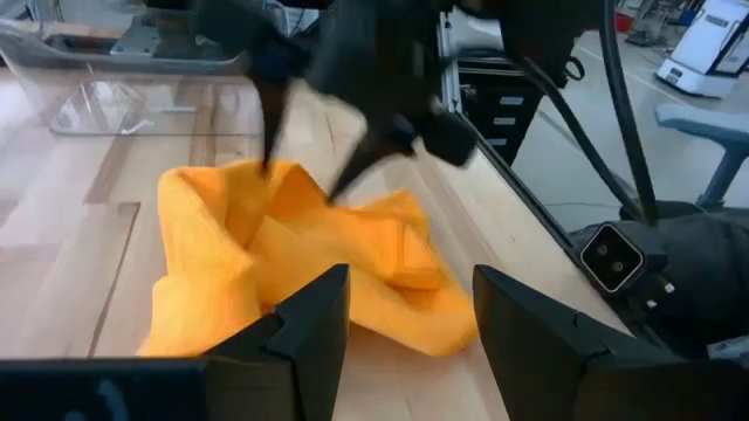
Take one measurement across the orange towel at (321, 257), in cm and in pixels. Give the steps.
Physical size ≈ 16.4 cm
Opposite edges: (166, 258), (437, 257)
Size in pixels = √((437 - 166)² + (258 - 257)²) = 271 px
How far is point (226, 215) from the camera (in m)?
0.243
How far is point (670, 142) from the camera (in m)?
2.697
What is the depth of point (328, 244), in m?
0.272
